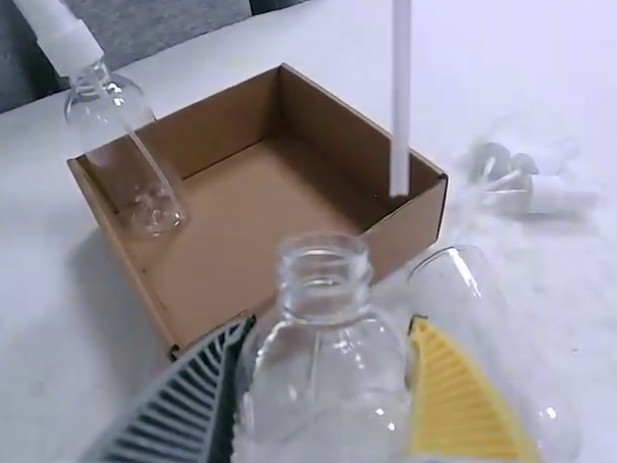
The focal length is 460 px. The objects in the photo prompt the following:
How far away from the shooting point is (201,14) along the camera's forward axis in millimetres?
439

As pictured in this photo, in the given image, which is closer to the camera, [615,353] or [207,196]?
[615,353]

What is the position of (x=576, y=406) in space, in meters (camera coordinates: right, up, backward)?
(0.122, -0.079, -0.209)

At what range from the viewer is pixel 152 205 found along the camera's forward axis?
286 mm

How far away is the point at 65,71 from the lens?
8.41 inches

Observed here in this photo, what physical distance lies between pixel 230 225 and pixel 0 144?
0.746ft

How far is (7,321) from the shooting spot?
266 mm

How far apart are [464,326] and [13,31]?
0.405 m

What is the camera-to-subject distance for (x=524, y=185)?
0.289m

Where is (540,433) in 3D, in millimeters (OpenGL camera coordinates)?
(102, -89, -203)

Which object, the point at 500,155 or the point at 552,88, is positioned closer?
the point at 500,155

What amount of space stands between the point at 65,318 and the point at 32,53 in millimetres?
257

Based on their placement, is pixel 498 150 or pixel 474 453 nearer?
pixel 474 453

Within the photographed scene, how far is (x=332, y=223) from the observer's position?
0.288 metres

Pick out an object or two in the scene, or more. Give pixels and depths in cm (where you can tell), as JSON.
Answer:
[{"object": "open bottle", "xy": [321, 346]}, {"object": "loose spray tops", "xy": [520, 183], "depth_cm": 29.2}, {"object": "dip tube", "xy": [399, 91], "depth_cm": 37.8}]

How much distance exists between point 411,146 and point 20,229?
27.7 cm

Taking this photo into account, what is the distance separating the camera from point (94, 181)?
27.3 cm

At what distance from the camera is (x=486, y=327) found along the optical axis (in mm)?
239
